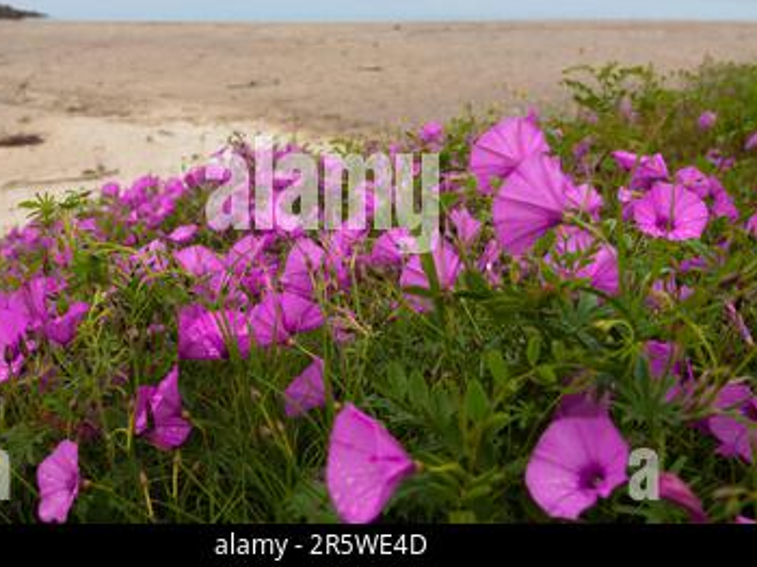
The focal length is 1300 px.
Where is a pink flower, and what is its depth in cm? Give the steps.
Position in the image: (364, 466)
Endpoints: (362, 412), (364, 522)
Apparent span = sqrt((364 - 362)^2 + (522 - 412)^2) = 110 px
Physical span ≈ 4.0 cm
Depth = focal length * physical span / apparent span = 1300 * 4.0 / 110 = 47.3 cm
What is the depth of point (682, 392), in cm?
49.7
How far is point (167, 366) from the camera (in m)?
0.553
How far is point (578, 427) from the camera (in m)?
0.478
